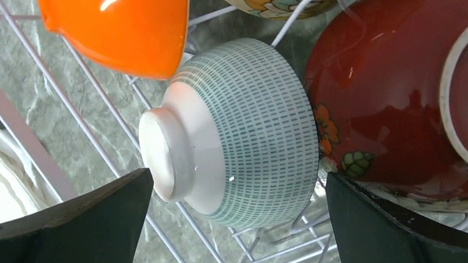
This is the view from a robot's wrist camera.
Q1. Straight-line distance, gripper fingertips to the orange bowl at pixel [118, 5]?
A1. 9.4 centimetres

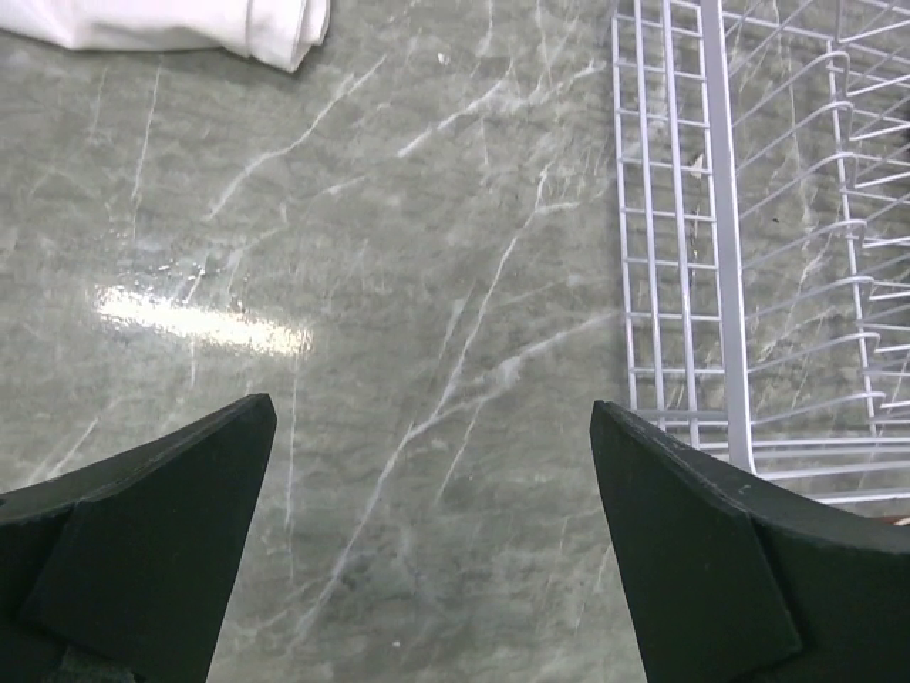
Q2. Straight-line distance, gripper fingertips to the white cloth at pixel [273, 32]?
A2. 20.9 centimetres

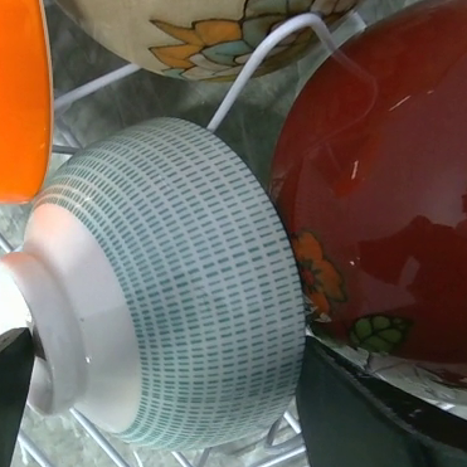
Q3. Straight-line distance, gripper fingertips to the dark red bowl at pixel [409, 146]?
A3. 8.5 centimetres

